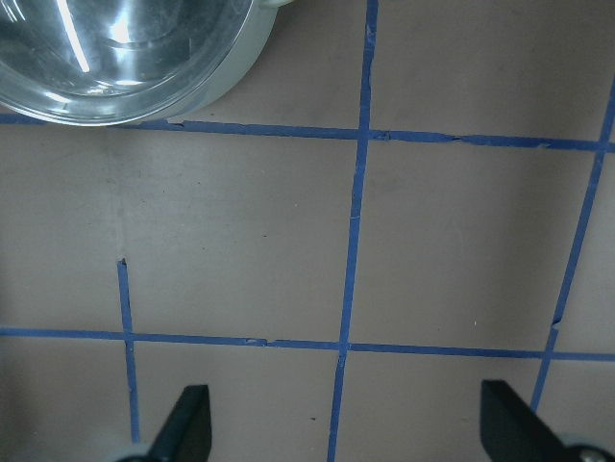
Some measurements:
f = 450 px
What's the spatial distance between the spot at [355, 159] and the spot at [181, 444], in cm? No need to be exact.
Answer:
36 cm
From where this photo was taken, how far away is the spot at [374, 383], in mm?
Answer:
529 mm
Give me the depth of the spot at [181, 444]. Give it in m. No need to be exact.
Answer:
0.11 m
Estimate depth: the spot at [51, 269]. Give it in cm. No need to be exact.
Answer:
48 cm
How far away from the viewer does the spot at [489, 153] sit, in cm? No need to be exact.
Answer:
44 cm
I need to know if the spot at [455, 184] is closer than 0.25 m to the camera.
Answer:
no
